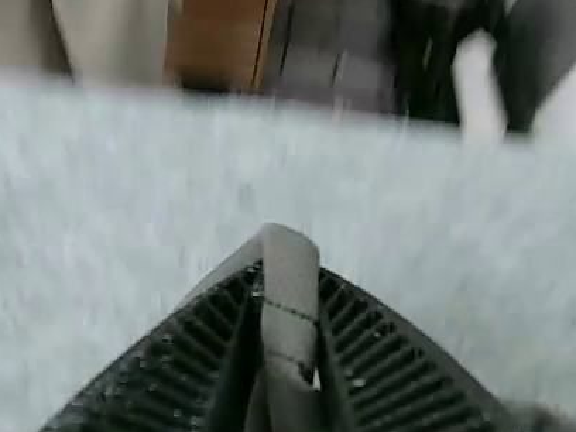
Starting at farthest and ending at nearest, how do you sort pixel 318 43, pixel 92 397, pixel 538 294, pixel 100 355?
pixel 318 43, pixel 538 294, pixel 100 355, pixel 92 397

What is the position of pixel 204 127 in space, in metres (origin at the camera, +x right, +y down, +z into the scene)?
(-0.067, -0.070, 0.509)

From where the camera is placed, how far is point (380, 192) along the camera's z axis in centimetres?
49.2

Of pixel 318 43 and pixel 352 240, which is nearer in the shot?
pixel 352 240

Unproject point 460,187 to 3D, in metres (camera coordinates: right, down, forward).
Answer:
(0.137, -0.023, 0.502)

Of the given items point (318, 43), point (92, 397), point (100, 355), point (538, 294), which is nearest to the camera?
point (92, 397)

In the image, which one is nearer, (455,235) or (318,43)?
(455,235)

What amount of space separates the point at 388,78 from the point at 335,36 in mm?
186

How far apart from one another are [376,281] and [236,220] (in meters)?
0.108

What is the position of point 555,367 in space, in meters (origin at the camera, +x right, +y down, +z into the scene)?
(0.176, 0.100, 0.427)

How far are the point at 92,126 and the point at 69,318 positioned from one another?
15.9 centimetres

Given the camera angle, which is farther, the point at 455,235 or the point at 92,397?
the point at 455,235

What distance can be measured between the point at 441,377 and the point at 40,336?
1.171 feet

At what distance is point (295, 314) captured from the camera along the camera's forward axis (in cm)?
12.0

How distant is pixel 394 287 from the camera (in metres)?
0.448

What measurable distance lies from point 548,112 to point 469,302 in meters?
0.765

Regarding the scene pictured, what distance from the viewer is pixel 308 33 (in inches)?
62.57

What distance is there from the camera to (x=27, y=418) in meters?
0.379

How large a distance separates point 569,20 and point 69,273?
0.935m

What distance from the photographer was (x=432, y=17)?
1456 millimetres

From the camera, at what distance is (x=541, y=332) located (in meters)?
0.440

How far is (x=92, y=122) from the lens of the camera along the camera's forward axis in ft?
1.643

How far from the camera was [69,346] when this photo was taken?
1.323 ft
